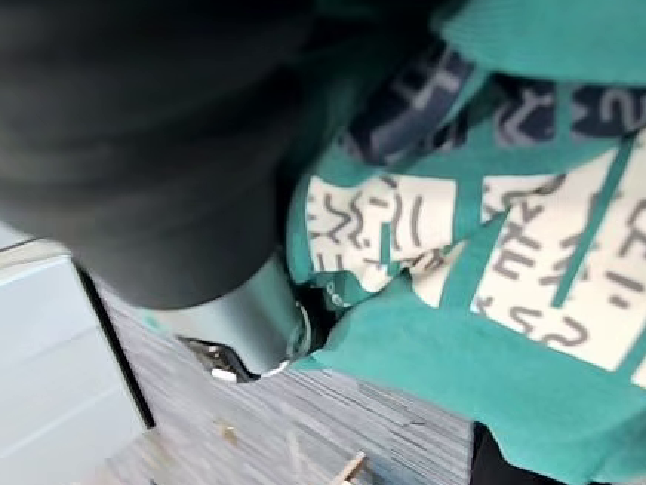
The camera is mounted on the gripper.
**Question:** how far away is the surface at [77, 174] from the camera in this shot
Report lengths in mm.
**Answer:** ~72 millimetres

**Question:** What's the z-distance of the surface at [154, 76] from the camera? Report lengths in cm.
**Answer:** ~6.8 centimetres

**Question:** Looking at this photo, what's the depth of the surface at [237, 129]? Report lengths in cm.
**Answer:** ~7.6 centimetres

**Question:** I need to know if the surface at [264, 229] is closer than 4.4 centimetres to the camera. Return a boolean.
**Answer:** False

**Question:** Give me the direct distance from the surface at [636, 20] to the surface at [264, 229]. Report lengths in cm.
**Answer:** ~8.4 centimetres

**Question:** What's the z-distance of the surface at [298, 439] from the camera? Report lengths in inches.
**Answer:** ~63.3 inches

